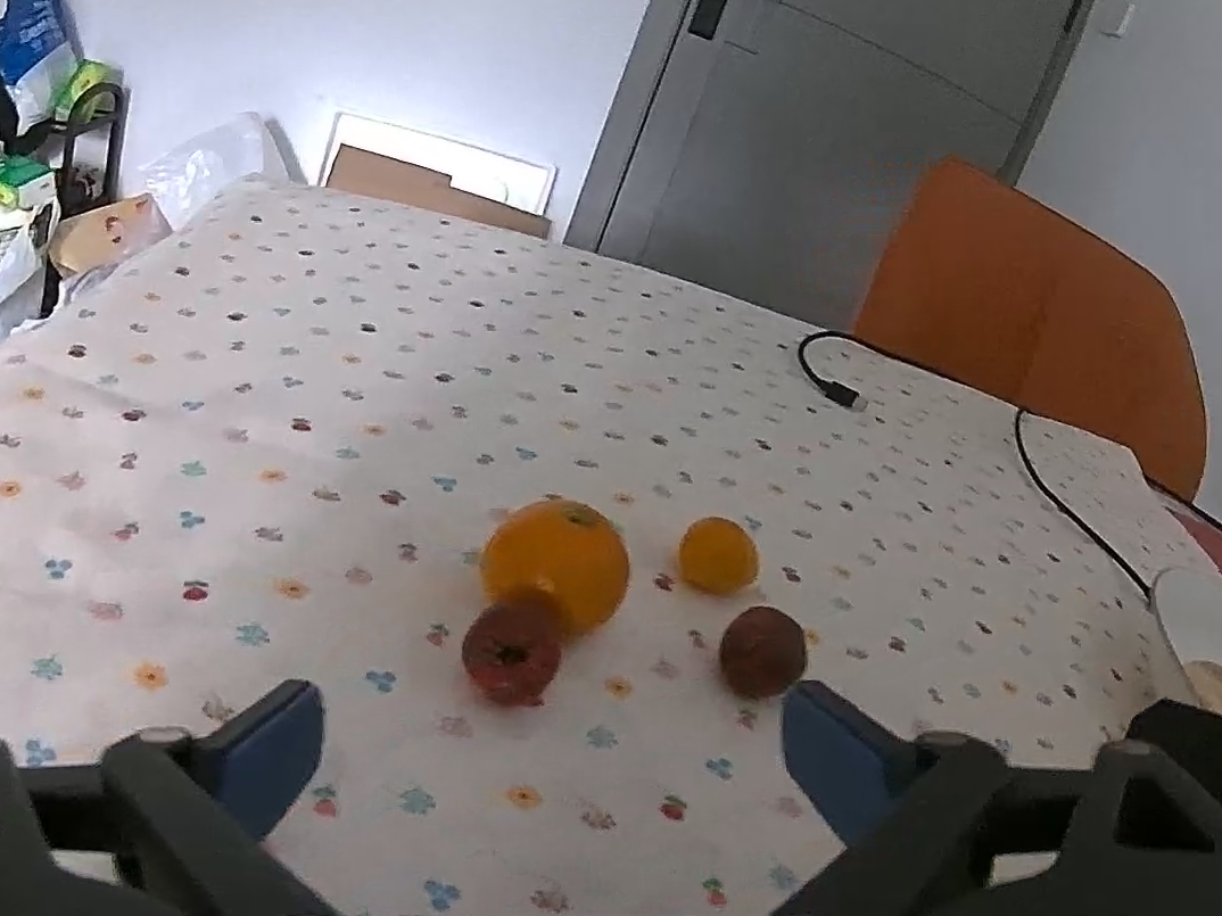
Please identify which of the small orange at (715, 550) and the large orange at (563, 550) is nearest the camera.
The large orange
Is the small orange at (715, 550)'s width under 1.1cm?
No
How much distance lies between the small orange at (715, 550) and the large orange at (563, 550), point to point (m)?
0.068m
